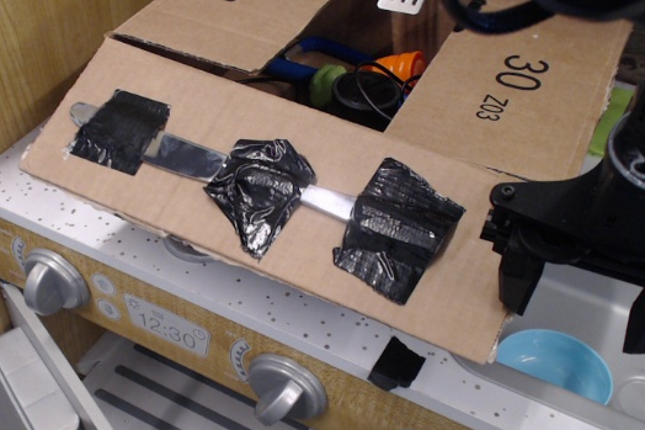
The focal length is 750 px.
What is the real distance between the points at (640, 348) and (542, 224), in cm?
8.1
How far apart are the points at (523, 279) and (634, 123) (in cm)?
8.8
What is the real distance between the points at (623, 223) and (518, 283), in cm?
5.9
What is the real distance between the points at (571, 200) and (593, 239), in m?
0.021
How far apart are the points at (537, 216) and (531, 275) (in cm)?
3.1
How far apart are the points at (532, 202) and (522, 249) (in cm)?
2.0
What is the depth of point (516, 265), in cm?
31.8
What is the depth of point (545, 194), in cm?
30.7
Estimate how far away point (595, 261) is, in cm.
31.0
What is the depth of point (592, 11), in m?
0.163
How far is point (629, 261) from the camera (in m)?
0.307
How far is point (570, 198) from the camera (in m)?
0.305
